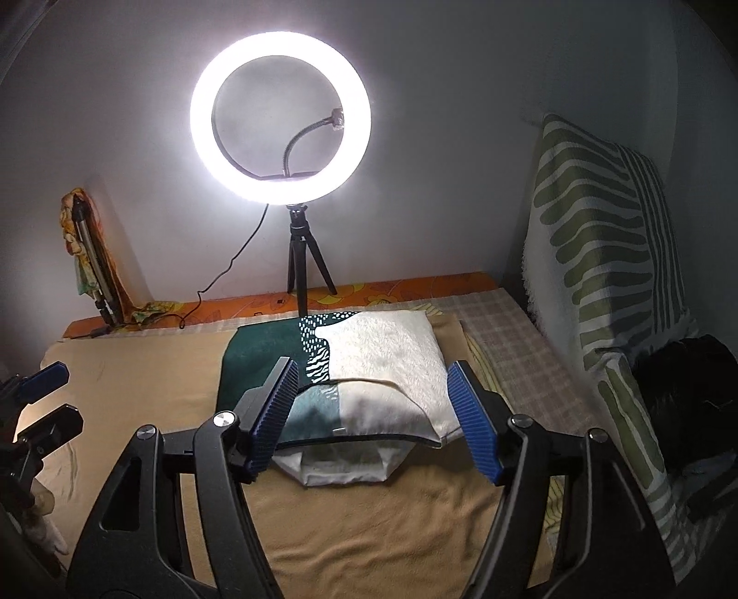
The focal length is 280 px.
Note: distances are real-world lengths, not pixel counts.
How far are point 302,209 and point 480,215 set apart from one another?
16.66 inches

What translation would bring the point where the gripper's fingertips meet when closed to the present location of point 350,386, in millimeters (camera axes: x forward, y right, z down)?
(208, -24, 77)

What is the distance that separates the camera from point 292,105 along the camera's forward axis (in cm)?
37.2

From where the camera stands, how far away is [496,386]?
0.395m

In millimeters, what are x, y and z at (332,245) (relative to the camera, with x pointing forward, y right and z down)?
(581, -77, -103)

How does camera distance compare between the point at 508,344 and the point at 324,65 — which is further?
the point at 508,344

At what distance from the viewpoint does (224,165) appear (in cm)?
36.2

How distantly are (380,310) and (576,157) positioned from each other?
21.50 inches

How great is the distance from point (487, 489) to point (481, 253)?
0.575m

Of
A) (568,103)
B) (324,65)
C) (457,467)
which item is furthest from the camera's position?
(568,103)

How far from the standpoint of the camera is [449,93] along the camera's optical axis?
17.10 inches

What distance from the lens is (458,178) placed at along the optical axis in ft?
1.825

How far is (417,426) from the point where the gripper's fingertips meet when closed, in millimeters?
211

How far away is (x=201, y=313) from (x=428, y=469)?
0.518m

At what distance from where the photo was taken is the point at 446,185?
0.562 meters

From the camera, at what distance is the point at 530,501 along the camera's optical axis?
4.4 centimetres

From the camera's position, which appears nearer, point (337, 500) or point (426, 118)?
point (337, 500)

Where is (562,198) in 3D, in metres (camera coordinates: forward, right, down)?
(0.478, 0.418, -0.208)

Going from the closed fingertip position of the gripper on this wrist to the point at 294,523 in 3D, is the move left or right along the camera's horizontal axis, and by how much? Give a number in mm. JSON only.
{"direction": "left", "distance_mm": 87}

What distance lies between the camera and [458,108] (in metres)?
0.458

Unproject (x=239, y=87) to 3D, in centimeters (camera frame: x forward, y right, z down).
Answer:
(31.7, -20.3, -32.6)

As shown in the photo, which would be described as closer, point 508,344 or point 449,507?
point 449,507

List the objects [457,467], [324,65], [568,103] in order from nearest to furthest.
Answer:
[324,65] → [457,467] → [568,103]

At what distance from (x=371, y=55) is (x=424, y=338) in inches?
19.57

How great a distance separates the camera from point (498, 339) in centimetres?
48.5

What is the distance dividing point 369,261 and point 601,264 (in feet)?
1.653

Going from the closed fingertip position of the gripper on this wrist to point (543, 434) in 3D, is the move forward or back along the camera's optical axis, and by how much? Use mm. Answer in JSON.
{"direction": "back", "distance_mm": 64}
